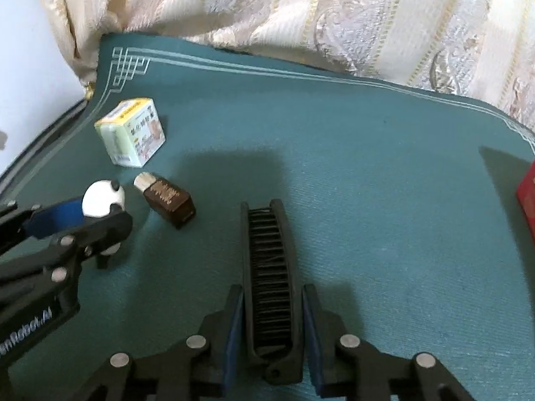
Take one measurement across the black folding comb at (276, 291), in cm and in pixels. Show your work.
Actual size ≈ 2.5 cm
Opposite edges: (244, 293), (301, 291)
Apparent size = √((301 - 244)² + (293 - 291)²) = 57 px
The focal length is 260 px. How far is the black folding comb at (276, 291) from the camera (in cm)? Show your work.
Depth = focal length × actual size / apparent size = 260 × 2.5 / 57 = 11.4 cm
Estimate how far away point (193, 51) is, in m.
0.337
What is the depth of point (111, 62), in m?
0.309
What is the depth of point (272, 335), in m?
0.105
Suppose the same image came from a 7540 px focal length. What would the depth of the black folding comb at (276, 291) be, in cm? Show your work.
Depth = focal length × actual size / apparent size = 7540 × 2.5 / 57 = 330.7 cm
